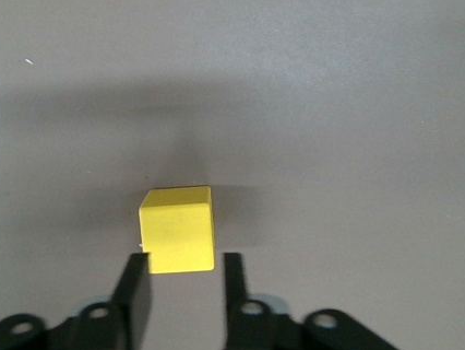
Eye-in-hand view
> how far away is the yellow block from the camera in this shot
About 29.1 centimeters from the camera.
> Not the length, the width: how wide is the yellow block?
roughly 4.9 centimeters
